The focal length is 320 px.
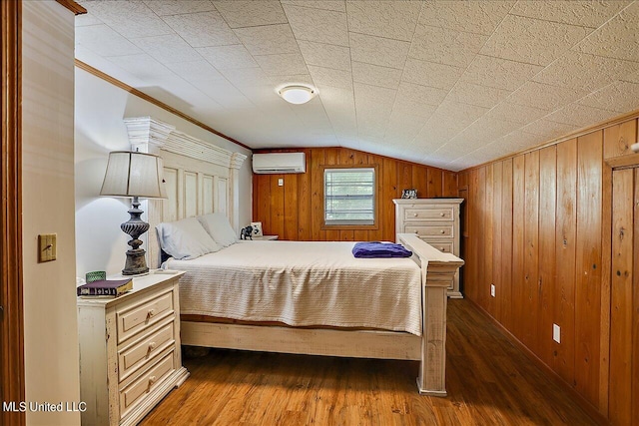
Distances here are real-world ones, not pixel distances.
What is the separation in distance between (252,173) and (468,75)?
3.79 m

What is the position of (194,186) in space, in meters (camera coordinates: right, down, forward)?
(-1.28, -0.28, 3.24)

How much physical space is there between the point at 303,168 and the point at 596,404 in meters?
3.89

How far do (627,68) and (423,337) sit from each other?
168 cm

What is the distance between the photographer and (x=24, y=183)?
1126mm

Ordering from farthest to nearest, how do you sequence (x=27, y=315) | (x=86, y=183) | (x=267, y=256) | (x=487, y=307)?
1. (x=487, y=307)
2. (x=267, y=256)
3. (x=86, y=183)
4. (x=27, y=315)

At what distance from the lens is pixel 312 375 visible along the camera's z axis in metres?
2.30

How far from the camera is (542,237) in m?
2.41

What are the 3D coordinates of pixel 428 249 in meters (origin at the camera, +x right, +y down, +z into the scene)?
(0.81, 0.27, 2.36)

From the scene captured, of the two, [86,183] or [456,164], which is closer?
[86,183]

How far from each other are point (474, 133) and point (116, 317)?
2758 millimetres

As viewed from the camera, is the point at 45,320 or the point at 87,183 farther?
the point at 87,183

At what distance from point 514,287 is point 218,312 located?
2.56 meters

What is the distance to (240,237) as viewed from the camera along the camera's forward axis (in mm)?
4340

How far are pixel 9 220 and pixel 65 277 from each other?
1.10ft

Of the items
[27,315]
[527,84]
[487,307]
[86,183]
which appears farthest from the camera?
[487,307]

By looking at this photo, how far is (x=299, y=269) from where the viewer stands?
2240 millimetres

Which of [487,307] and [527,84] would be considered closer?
[527,84]

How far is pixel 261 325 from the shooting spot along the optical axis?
7.57ft

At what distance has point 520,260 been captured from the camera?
9.05 feet

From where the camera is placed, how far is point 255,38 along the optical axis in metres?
1.66

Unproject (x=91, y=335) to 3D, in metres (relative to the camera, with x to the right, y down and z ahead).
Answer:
(-1.16, 0.63, 1.62)

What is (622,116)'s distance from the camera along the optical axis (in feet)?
5.20
